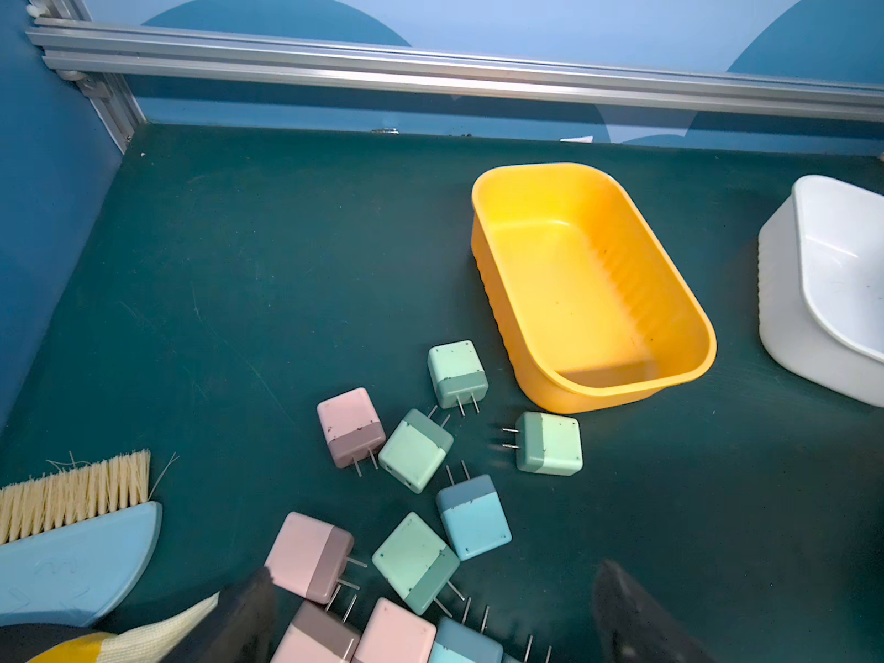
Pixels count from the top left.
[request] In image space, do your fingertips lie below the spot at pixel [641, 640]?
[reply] no
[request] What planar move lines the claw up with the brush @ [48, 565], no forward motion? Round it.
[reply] left 10 inches, then down 5 inches
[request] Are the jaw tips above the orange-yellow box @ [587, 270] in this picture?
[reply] no
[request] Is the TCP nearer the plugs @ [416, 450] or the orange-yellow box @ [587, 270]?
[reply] the plugs
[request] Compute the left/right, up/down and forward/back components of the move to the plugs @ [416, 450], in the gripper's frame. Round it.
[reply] left 1 inch, then down 4 inches, then forward 6 inches
